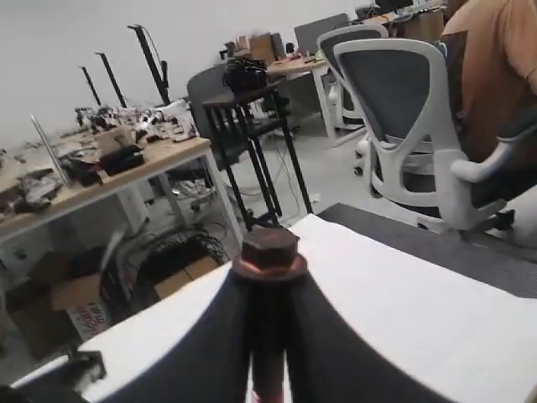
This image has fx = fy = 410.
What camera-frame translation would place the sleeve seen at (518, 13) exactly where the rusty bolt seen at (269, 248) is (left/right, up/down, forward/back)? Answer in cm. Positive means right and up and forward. [-68.8, -48.7, -104.4]
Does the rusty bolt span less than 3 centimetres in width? yes
